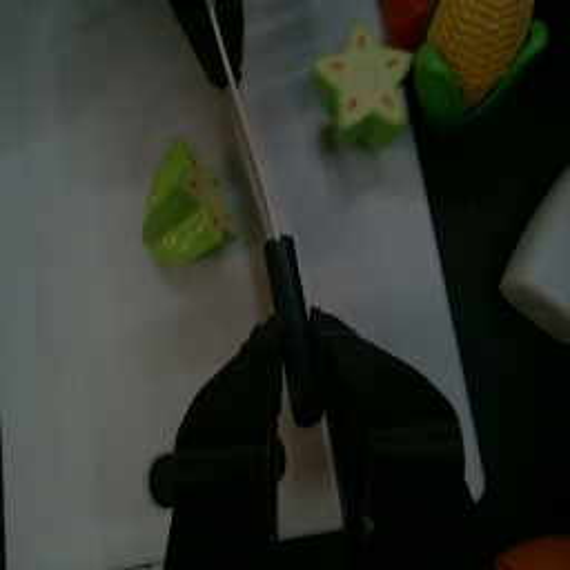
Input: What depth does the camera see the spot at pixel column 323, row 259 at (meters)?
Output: 0.196
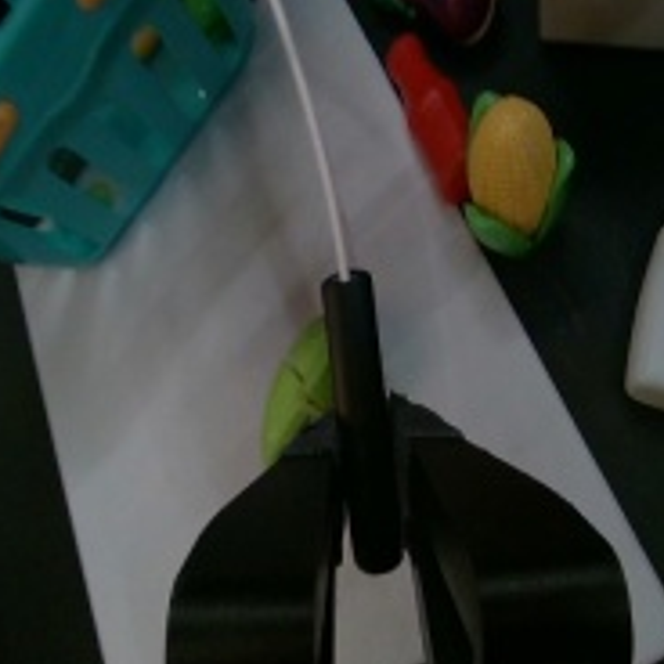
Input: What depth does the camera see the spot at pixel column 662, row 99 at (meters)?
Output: 0.280
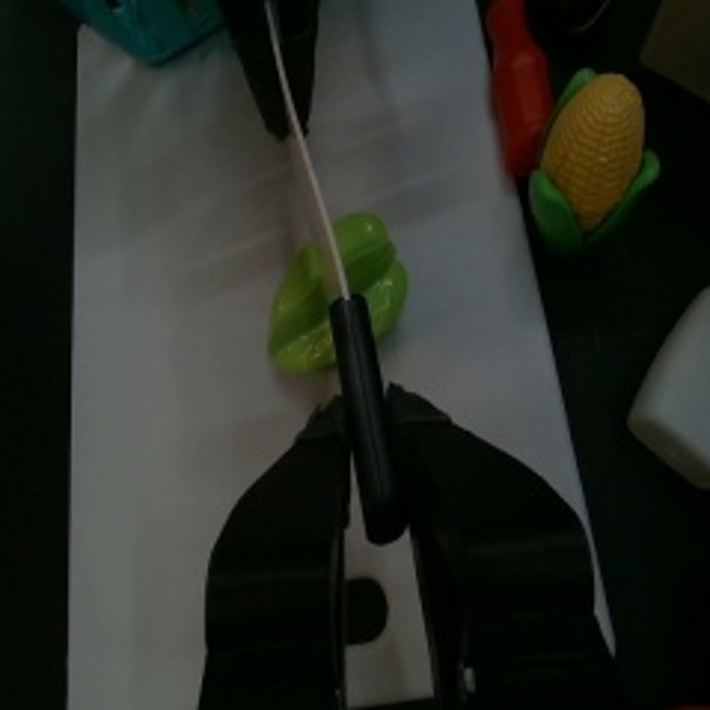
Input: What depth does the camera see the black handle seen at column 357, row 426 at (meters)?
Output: 0.120
